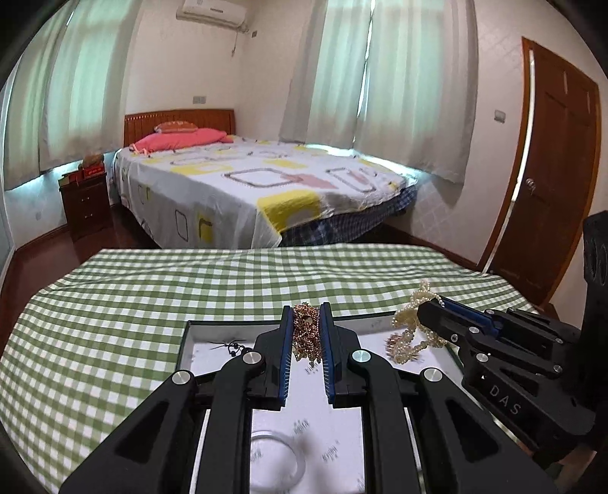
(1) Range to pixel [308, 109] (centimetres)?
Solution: 172.6 cm.
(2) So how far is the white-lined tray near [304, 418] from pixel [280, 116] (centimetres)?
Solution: 242.6 cm.
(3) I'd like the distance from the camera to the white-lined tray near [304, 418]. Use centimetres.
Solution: 19.5 cm.
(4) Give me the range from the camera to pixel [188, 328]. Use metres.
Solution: 0.240 m.
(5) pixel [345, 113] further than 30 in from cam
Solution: Yes.
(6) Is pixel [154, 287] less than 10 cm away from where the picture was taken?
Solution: No.
